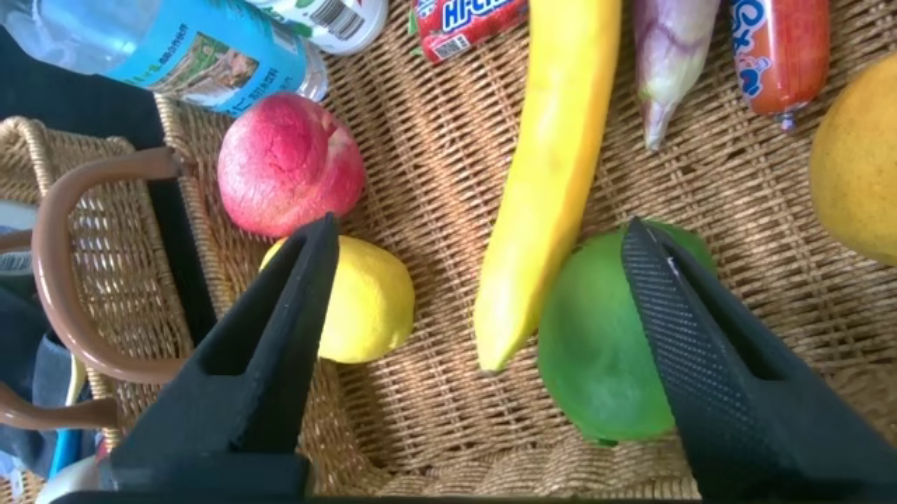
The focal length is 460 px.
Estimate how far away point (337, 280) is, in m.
0.20
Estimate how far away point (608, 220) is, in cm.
21.2
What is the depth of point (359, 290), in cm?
20.2
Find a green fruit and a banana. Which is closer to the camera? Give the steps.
Green fruit: at (603, 343), depth ≈ 15.9 cm
Banana: at (551, 154), depth ≈ 18.4 cm
Compare the depths: 15.9 < 18.4
Answer: green fruit
